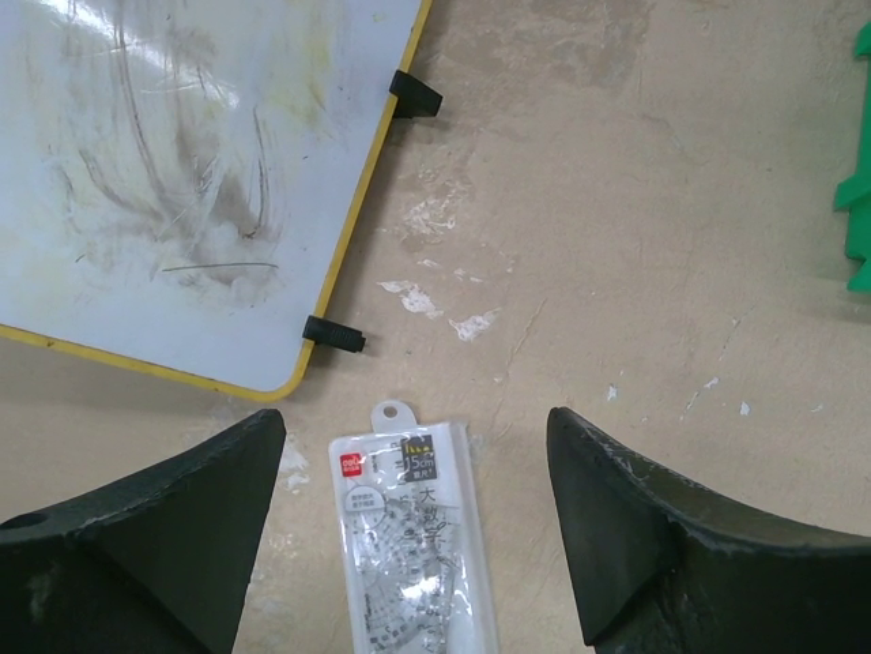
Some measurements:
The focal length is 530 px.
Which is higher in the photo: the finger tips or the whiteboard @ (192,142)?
The whiteboard @ (192,142).
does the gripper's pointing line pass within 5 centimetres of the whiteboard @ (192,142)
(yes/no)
No.
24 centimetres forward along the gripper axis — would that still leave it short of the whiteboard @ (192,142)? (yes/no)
No.
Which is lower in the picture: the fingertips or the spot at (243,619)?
The spot at (243,619).
